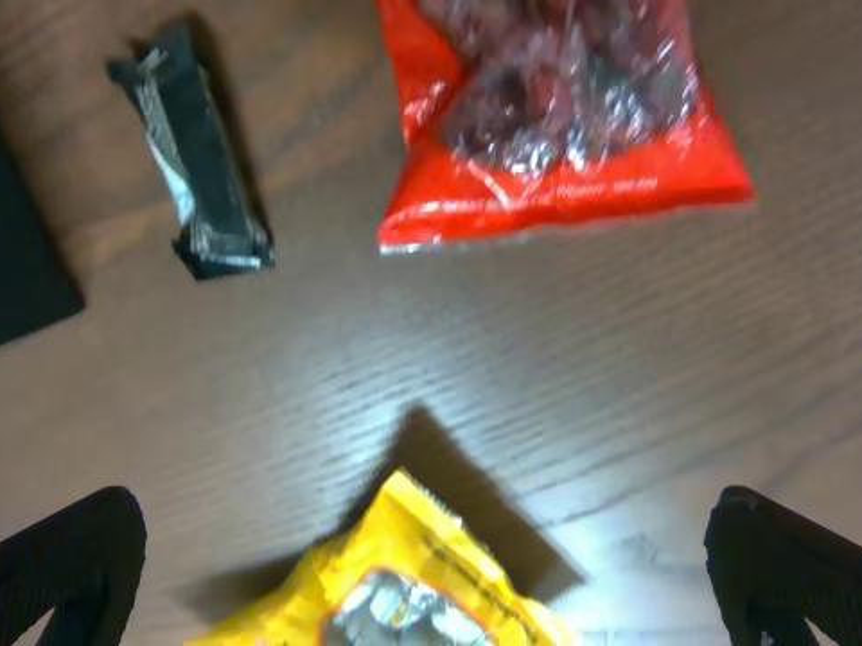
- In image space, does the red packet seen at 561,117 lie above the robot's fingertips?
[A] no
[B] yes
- B
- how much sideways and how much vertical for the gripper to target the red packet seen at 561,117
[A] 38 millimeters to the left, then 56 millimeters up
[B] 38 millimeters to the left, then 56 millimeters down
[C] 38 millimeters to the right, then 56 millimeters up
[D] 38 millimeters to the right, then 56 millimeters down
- C
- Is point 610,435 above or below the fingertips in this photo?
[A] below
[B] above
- B
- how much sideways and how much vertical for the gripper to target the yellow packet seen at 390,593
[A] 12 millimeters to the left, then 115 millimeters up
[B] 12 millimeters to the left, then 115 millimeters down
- B
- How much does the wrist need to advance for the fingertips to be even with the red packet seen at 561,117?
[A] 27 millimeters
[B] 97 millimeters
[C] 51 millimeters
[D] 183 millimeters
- B
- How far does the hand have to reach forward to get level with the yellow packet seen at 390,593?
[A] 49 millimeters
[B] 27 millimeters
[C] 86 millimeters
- C
